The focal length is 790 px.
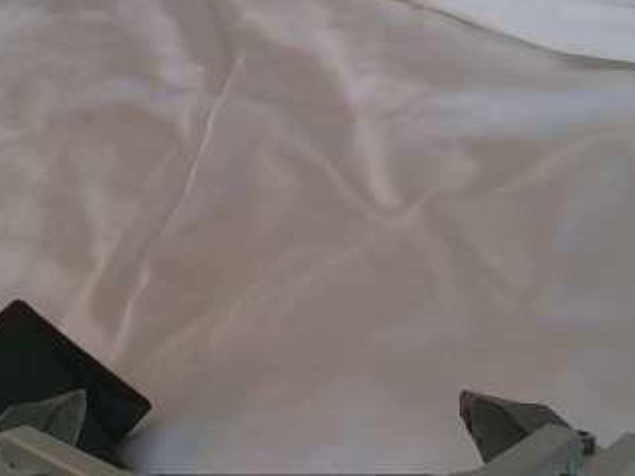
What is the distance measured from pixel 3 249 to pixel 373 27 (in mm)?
330

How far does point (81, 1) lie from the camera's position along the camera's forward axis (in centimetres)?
85.8

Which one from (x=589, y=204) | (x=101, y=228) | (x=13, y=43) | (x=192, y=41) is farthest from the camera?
(x=13, y=43)

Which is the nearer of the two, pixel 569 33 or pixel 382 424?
pixel 382 424

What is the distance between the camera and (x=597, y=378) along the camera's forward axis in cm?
31.1

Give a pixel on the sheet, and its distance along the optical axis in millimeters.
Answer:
(307, 140), 521 millimeters

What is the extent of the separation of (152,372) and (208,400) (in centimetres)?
4.0

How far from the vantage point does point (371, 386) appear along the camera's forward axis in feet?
1.086

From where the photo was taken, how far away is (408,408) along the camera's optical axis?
12.47 inches

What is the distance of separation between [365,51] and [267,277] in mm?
252

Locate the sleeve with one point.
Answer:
(15,362)

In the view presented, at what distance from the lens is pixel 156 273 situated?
0.438 metres

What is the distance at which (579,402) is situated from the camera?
303 mm

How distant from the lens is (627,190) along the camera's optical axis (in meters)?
0.403

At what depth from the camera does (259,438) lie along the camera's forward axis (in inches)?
12.64

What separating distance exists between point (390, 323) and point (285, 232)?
0.348 feet

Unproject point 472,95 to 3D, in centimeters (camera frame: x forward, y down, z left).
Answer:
(50.9, -9.0, -9.7)

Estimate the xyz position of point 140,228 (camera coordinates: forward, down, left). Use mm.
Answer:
(477, -6, 109)

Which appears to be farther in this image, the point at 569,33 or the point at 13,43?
the point at 13,43
